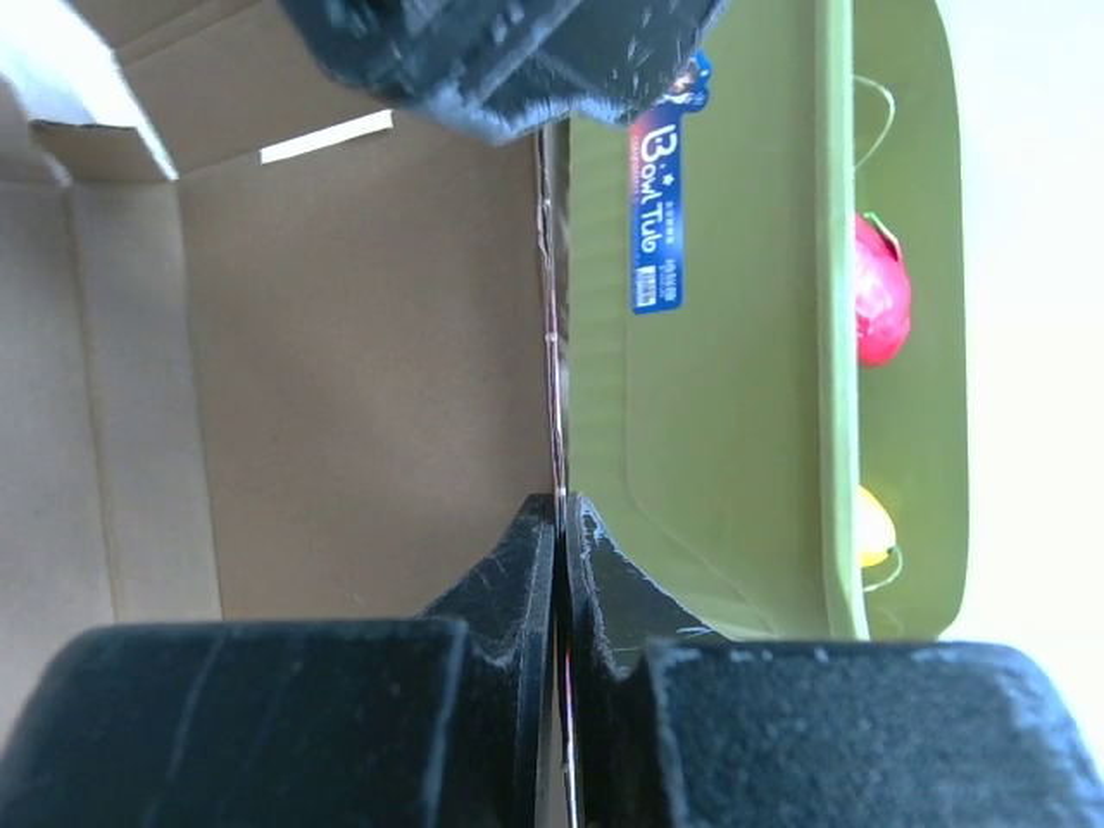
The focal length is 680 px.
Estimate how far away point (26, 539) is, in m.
0.181
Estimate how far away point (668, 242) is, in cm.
30.7
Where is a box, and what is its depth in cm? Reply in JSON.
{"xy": [273, 366], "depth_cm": 17.8}
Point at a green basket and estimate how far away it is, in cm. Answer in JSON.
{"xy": [727, 413], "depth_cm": 28.4}
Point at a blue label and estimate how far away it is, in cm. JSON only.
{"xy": [658, 276], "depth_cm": 31.0}
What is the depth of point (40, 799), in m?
0.029
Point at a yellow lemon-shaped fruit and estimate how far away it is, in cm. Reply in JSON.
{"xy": [875, 533], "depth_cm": 41.7}
